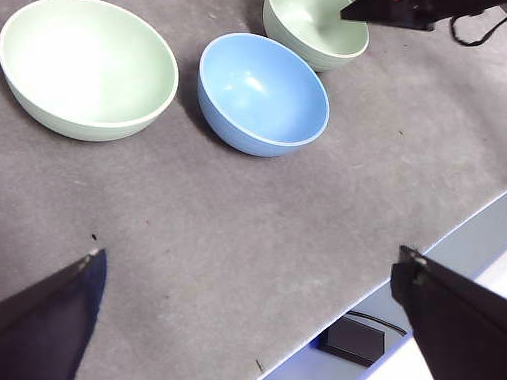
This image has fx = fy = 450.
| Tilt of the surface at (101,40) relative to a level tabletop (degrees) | 55 |
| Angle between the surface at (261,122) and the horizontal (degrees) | 14 |
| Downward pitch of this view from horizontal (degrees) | 51 |
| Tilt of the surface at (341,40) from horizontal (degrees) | 61 |
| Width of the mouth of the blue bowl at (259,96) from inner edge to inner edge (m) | 0.13 |
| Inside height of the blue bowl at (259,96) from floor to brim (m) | 0.05 |
